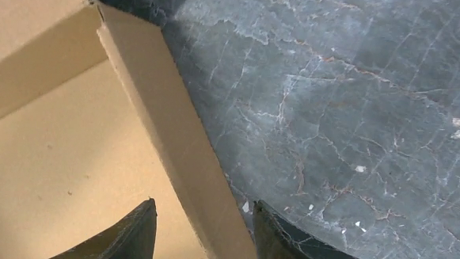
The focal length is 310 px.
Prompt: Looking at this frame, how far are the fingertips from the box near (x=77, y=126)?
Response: Approx. 12.3 centimeters.

